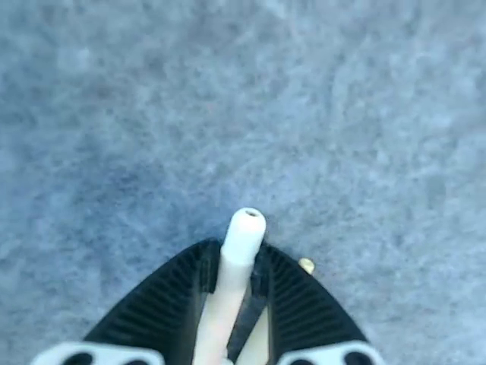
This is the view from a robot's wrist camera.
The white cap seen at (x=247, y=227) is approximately 12 mm in width.
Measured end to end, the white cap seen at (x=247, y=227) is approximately 20 mm.
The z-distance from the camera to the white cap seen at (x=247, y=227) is 121 mm.
